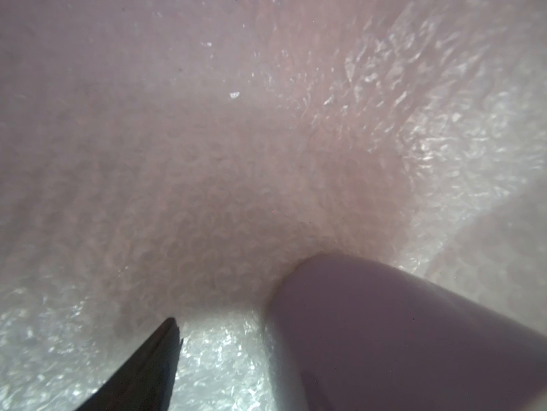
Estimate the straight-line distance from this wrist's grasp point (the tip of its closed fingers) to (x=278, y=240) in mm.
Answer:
39

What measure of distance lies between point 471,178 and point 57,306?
0.235m

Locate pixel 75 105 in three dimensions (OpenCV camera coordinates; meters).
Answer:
(-0.073, -0.034, 0.080)

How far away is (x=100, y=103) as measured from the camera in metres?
0.083

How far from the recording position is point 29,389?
0.087 metres

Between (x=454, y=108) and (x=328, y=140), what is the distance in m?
0.092

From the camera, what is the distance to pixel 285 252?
11.8cm

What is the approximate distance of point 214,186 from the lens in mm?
102

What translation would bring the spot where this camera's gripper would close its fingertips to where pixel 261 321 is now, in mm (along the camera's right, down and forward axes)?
(-2, 6, 23)

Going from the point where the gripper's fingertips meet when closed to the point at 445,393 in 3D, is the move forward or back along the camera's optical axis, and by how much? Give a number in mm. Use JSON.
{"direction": "back", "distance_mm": 36}

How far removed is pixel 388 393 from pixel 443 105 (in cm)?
14.8

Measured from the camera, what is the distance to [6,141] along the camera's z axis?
75mm

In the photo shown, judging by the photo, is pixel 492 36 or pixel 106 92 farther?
pixel 492 36

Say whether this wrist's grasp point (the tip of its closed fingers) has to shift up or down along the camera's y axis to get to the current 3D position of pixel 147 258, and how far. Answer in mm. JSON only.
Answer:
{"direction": "up", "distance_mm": 28}

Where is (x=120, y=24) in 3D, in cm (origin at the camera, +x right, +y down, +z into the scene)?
(-5.7, -6.3, 8.2)

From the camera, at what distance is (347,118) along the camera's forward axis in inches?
4.74

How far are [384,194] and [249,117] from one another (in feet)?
0.285

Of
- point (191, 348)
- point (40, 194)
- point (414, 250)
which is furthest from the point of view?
point (414, 250)

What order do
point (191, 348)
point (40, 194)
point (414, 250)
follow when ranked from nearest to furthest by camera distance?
point (40, 194) < point (191, 348) < point (414, 250)

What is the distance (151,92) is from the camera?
0.289 feet

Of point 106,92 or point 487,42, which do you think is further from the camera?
point 487,42

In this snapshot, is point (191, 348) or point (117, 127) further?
point (191, 348)

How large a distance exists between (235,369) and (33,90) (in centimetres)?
13.9

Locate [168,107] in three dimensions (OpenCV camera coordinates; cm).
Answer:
(-4.3, -3.7, 9.1)

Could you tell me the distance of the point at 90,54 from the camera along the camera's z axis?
8.0 centimetres

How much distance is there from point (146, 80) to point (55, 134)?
3.8 centimetres

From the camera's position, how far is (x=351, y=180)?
126mm
